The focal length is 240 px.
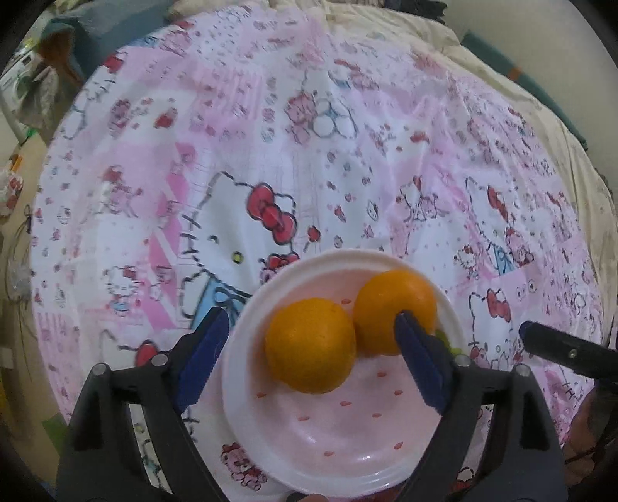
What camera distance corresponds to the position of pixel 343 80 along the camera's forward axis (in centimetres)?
30.5

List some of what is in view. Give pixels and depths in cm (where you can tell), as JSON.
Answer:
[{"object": "bed", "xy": [270, 135], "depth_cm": 22.8}, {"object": "white plate", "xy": [336, 456]}]

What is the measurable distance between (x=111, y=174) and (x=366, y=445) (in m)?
0.318

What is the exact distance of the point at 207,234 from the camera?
6.85 inches

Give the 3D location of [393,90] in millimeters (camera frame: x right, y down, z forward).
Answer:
(132, -251, 302)

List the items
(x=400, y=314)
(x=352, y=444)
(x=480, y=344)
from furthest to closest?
(x=480, y=344), (x=352, y=444), (x=400, y=314)

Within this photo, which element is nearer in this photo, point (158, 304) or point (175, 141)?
point (158, 304)

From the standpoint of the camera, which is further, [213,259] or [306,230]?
[306,230]

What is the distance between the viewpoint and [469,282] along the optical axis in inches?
7.99

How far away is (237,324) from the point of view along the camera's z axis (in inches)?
5.55

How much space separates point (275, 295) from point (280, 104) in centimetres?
22.5

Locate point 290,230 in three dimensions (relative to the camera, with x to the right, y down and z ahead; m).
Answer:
(-0.016, -0.015, 0.196)

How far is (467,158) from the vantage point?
0.284 meters

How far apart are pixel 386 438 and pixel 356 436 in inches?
1.06

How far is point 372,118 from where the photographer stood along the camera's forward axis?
0.287 m

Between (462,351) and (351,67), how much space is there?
44.6cm

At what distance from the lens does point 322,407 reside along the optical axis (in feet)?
0.491

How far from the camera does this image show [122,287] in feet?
0.423
